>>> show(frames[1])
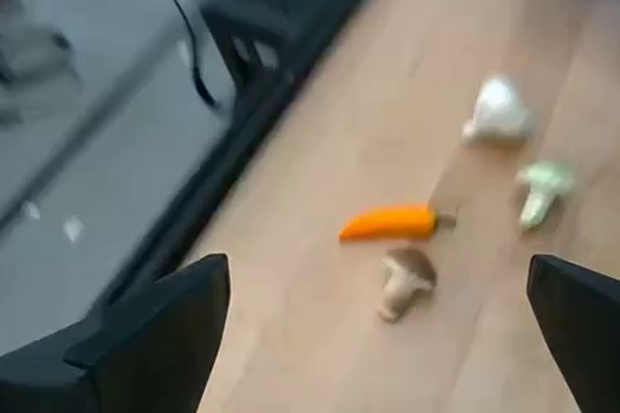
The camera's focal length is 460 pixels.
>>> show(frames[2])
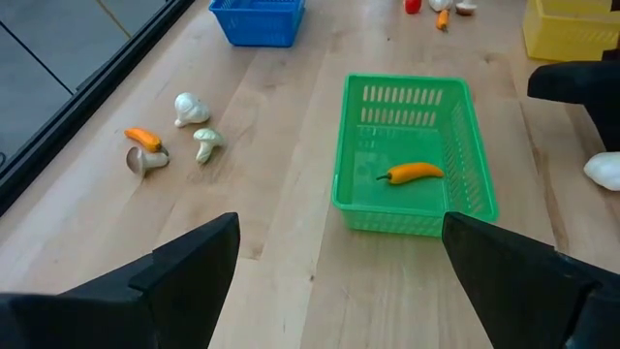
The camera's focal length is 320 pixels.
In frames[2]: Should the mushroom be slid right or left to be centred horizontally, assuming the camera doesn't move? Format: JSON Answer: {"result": "right"}
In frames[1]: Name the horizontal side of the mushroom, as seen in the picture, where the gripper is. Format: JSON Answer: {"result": "left"}
